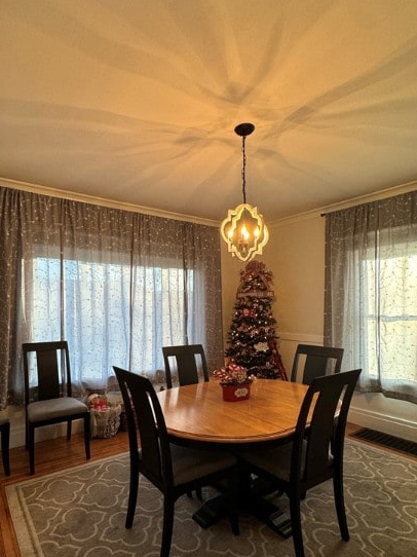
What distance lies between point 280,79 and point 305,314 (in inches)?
122

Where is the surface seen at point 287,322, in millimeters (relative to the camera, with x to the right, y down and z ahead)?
(1101, 669, 4582)

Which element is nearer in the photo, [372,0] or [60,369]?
[372,0]

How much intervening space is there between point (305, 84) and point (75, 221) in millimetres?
2512

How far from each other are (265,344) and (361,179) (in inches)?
83.2

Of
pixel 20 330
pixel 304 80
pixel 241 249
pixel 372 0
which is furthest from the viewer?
pixel 20 330

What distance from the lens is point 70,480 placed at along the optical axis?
223 cm

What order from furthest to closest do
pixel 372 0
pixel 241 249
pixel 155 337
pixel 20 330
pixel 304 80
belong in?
pixel 155 337 > pixel 20 330 > pixel 241 249 > pixel 304 80 > pixel 372 0

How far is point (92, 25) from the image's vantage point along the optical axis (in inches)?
57.0

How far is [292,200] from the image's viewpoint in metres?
3.97

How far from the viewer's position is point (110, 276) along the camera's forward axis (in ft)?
11.6

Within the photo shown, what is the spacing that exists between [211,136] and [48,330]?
7.90 ft

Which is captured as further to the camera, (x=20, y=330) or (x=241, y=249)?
(x=20, y=330)

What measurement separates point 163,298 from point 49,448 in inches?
82.8

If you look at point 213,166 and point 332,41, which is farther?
point 213,166

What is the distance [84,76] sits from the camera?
1737 mm

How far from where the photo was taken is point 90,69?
5.54 ft

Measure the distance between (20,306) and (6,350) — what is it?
0.45m

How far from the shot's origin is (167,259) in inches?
160

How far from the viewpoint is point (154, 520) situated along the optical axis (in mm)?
1851

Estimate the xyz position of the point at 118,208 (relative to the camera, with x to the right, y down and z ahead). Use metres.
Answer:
(-1.11, -0.82, 3.72)

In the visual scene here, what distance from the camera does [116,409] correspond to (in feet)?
10.4

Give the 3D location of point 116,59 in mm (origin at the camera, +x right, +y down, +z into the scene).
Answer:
(-478, -1088, 1632)
